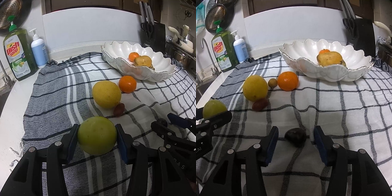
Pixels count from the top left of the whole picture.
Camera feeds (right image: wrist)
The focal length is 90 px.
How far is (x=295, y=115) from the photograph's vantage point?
0.159m

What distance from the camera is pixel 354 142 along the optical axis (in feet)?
0.359

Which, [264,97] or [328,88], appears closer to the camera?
[264,97]

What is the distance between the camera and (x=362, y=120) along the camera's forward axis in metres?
0.133

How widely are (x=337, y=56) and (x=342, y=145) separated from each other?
22.9 centimetres

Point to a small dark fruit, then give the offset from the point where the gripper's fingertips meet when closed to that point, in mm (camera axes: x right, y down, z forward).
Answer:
(295, 136), offset (-2, 6, -13)

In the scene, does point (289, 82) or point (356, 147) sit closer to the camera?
point (356, 147)

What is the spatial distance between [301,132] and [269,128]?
2.25 inches

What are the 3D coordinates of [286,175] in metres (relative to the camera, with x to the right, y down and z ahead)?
(-0.010, 0.100, 0.089)

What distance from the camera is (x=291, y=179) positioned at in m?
0.085

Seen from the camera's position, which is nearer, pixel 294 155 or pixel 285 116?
pixel 294 155

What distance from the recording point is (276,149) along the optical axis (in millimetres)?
118

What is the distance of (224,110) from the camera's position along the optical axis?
0.383ft

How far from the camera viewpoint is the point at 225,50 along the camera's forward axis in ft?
1.008

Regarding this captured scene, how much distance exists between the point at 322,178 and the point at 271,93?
0.624ft

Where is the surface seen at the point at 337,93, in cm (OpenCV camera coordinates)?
(9.7, -1.2, 19.1)

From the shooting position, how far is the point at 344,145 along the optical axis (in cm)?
11.0

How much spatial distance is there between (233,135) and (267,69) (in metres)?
0.237
